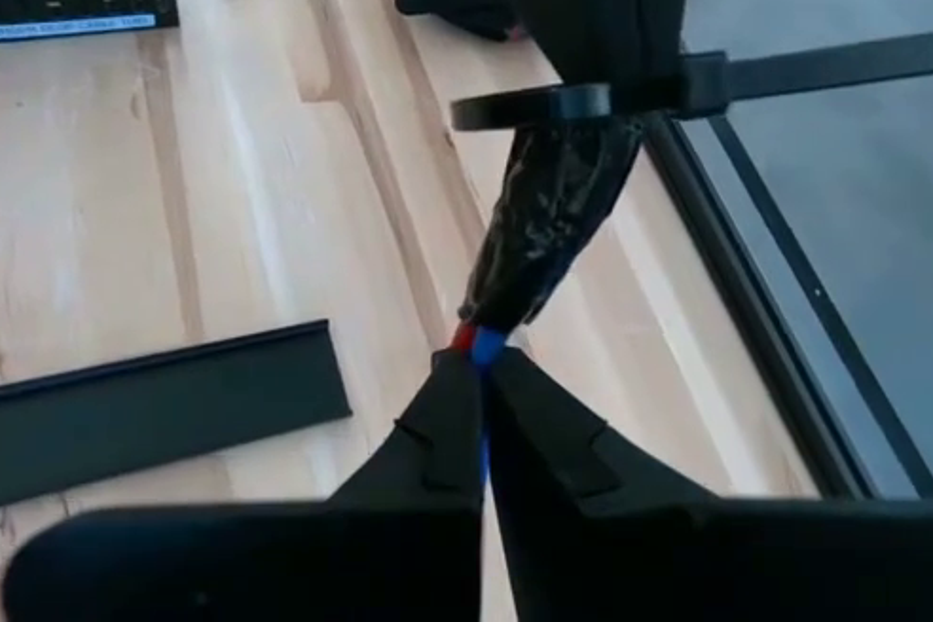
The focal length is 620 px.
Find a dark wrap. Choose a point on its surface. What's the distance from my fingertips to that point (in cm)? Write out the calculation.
Where the fingertips would meet: pixel (488, 386), depth ≈ 10.9 cm
Dark wrap: pixel (548, 224), depth ≈ 9.6 cm
Forward = object depth − fingertip depth = 9.6 − 10.9 = -1.3 cm
Right of the fingertips ≈ 0.8 cm
Down from the fingertips ≈ -2.7 cm
Distance = √(forward² + right² + down²) = √((-1.3)² + 0.8² + (-2.7)²) = 3.1 cm
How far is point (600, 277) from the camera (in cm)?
37.3
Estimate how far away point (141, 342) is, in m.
0.29
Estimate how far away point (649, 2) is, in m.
0.08
